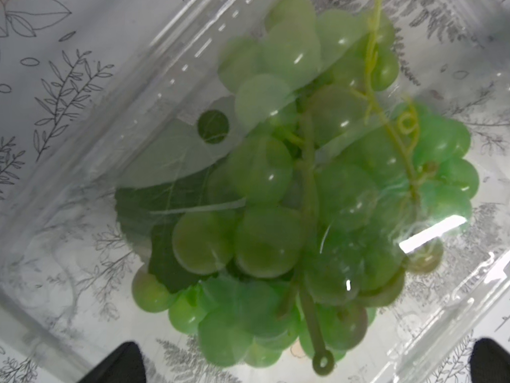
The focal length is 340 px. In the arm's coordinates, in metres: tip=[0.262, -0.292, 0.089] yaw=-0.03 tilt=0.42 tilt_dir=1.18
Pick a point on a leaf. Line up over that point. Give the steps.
Leaf: pixel (39, 10)
Spot straight below the gripper: (280, 259)
Error right in the image ≈ -0.102 m
Error up in the image ≈ 0.108 m
Image right, in the arm's axes = (cos(yaw), sin(yaw)) = (cos(-0.03), sin(-0.03)) = (1.000, -0.030)
Image up, in the arm's axes = (-sin(yaw), cos(yaw)) = (0.030, 1.000)
Move = error right * image right + error up * image up = -0.102 * (1.000, -0.030) + 0.108 * (0.030, 1.000) = (-0.099, 0.111) m
Goal = tip + move = (0.262, -0.292) + (-0.099, 0.111) = (0.163, -0.181) m
Distance to move = sqrt((-0.099)^2 + 0.111^2) = 0.149 m
Lined up already (within 0.02 m)? 0.149 >= 0.02, so no
